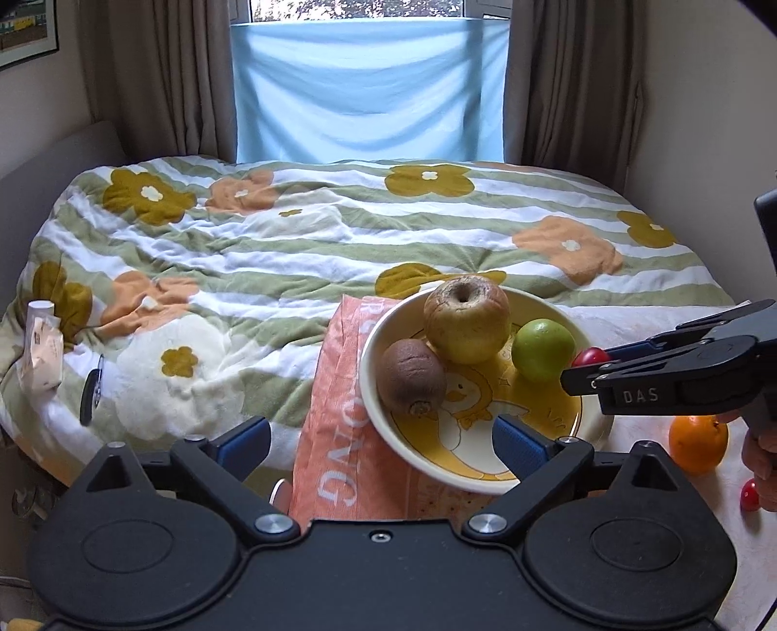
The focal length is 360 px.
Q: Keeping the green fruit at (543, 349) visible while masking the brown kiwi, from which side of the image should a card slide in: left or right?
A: Left.
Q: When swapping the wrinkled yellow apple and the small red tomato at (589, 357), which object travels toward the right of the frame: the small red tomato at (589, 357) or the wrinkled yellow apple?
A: The wrinkled yellow apple.
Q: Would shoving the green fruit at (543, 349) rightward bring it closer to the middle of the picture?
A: No.
